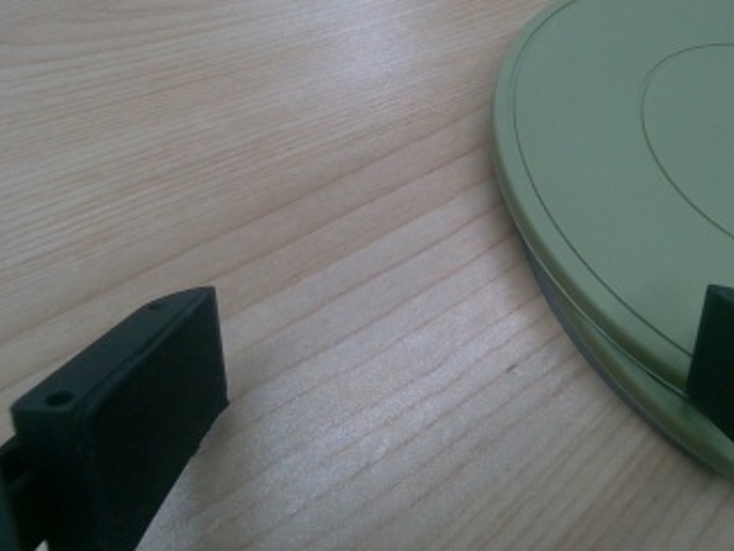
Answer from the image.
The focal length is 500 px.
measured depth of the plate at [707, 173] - 5 inches.
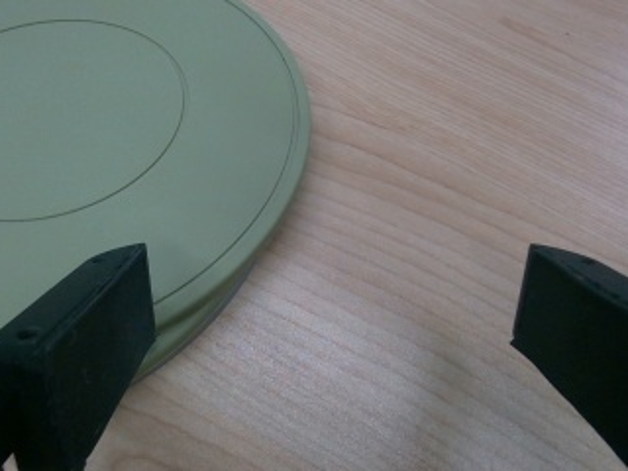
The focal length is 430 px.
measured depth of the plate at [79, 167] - 4 inches.
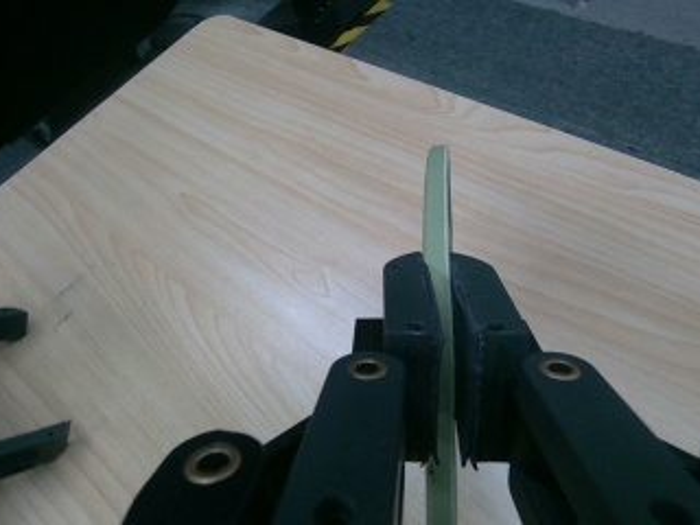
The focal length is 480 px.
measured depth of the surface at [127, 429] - 11 inches.
